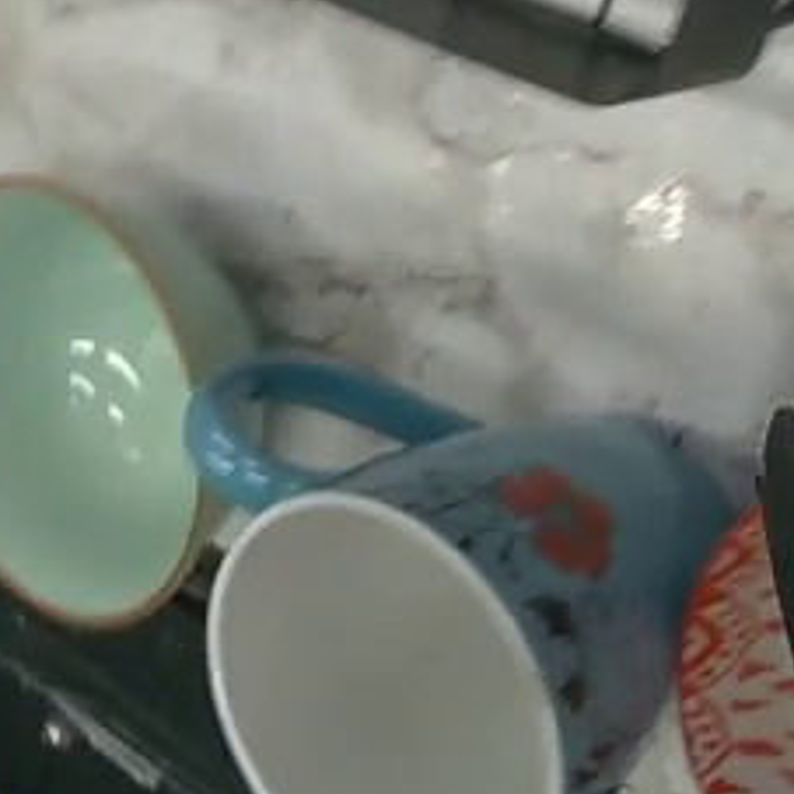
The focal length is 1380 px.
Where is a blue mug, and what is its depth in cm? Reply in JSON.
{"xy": [445, 620], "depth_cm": 30.9}
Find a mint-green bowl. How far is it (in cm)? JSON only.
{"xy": [64, 313], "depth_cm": 39.8}
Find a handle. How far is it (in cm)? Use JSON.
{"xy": [236, 463], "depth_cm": 28.4}
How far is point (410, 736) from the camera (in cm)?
28.6
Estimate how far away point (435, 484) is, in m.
0.25
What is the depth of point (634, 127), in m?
0.31
